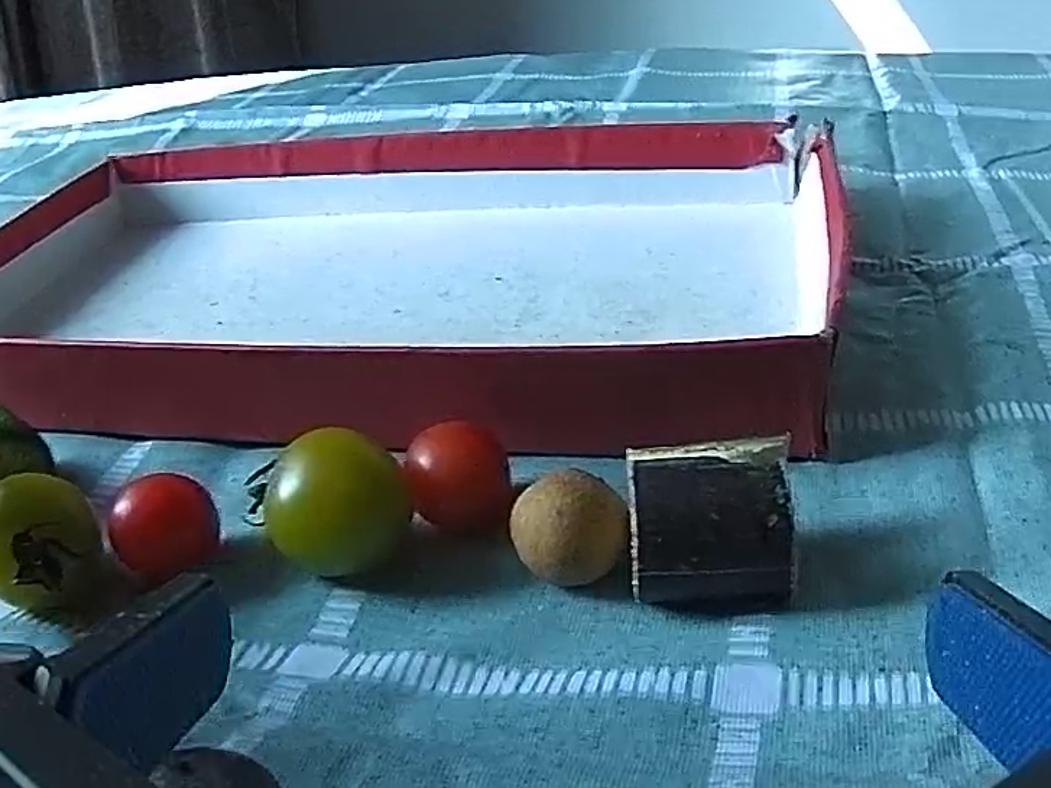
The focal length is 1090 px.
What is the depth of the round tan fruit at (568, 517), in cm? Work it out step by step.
Physical size ≈ 2.6 cm
Edge pixels: (568, 467), (568, 589)
Size in pixels = 589 − 467 = 122 px
Distance = focal length × physical size ÷ size in pixels = 1090 × 2.6 ÷ 122 = 23.2 cm
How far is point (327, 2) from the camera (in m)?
1.434
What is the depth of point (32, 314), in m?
0.391
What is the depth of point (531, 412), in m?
0.274
